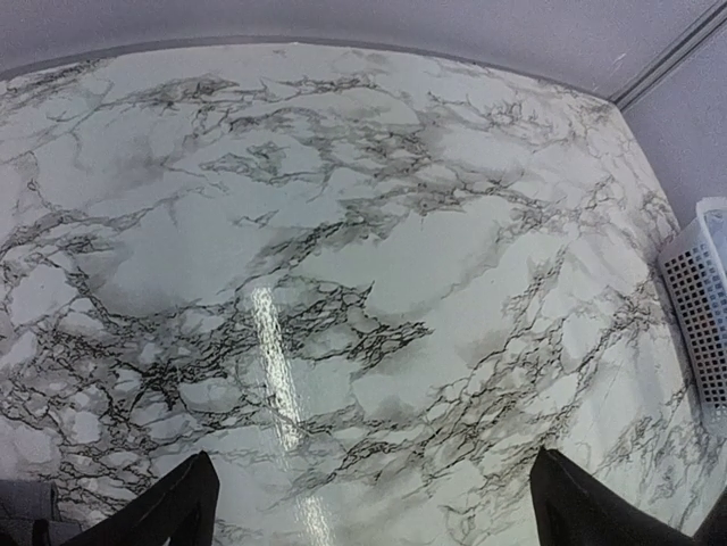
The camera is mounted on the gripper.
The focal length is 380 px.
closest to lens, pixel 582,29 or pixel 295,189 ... pixel 295,189
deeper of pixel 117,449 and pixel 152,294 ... pixel 152,294
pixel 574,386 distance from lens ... 12.4 in
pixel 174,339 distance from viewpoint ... 8.9 in
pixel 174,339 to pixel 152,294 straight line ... 1.4 in
